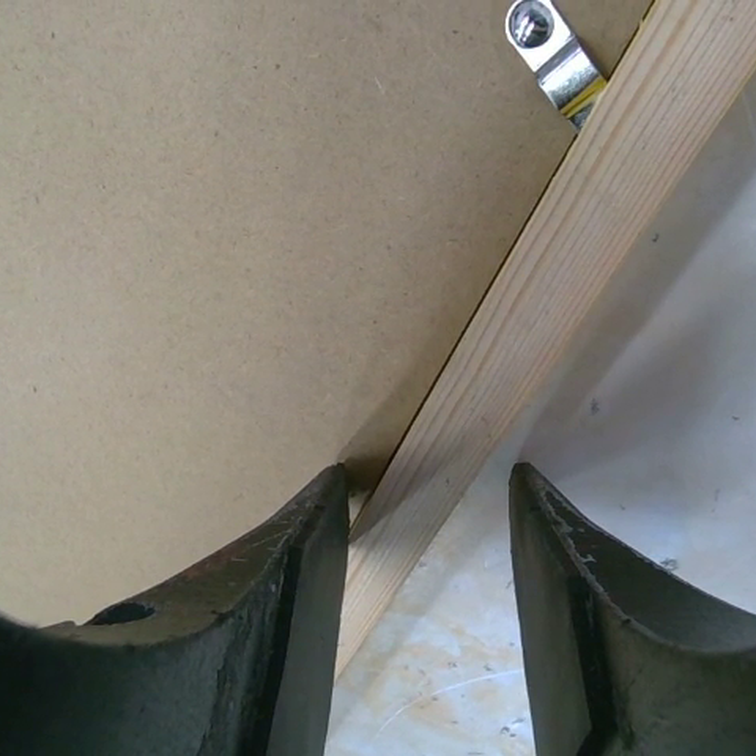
1. Side of the metal clip at column 539, row 32 with respect to the end effector: left or right?
right
2. How far does the hand have to reach forward to get level with the metal clip at column 539, row 32?
20 mm
